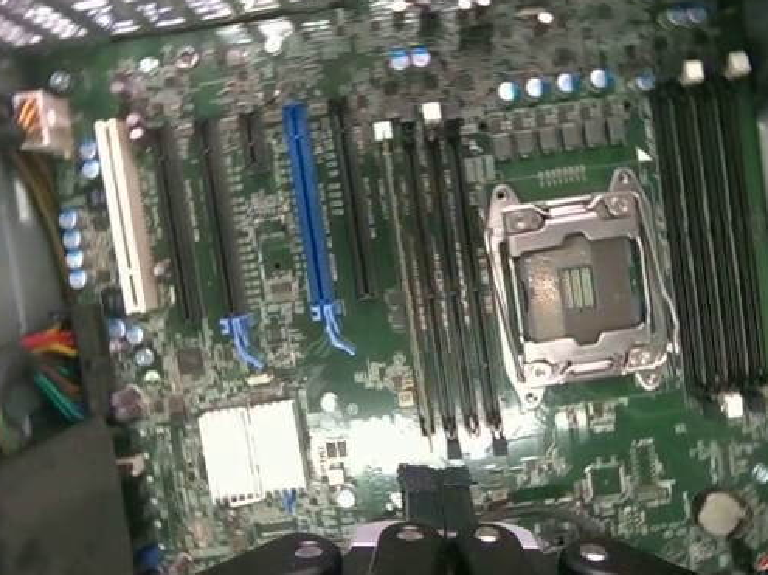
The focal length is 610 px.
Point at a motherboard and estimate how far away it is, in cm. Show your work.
Pixel: (432, 222)
Edges: (77, 335), (765, 226)
Span in the image = √((765 − 77)² + (335 − 226)²) = 697 px
Actual span ≈ 31.3 cm
Distance = focal length × actual span / span in the image = 610 × 31.3 / 697 = 27.4 cm
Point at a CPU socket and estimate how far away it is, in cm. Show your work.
Pixel: (584, 304)
Edges: (568, 197), (595, 377)
Span in the image = √((595 − 568)² + (377 − 197)²) = 182 px
Actual span ≈ 8.3 cm
Distance = focal length × actual span / span in the image = 610 × 8.3 / 182 = 27.8 cm
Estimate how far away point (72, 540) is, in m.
0.225
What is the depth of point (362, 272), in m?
0.279
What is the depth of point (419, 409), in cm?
28.2
